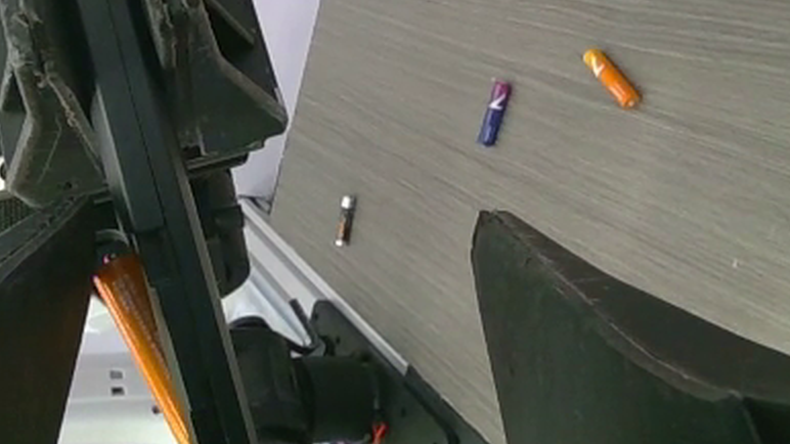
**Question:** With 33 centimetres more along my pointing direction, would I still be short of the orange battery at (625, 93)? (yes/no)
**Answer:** no

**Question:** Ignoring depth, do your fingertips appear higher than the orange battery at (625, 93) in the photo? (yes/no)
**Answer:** no

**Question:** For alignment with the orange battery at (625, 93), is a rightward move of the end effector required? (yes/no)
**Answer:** yes

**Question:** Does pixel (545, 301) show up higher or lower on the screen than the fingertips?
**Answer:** lower

